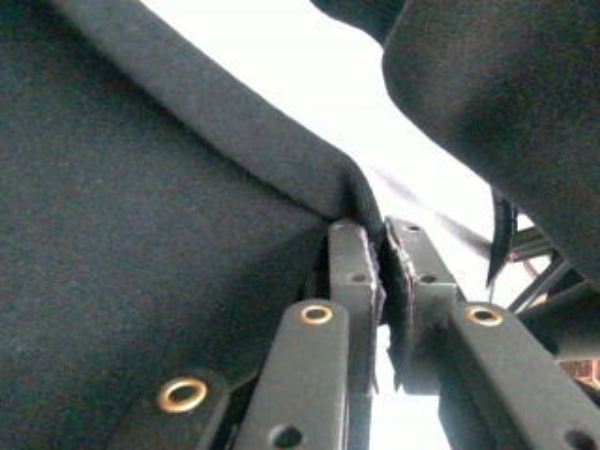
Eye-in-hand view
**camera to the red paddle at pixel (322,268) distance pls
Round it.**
I can't see the red paddle here.

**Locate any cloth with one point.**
(109,235)

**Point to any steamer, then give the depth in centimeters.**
I can't see the steamer here.

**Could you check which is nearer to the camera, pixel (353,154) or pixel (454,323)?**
Should be pixel (454,323).

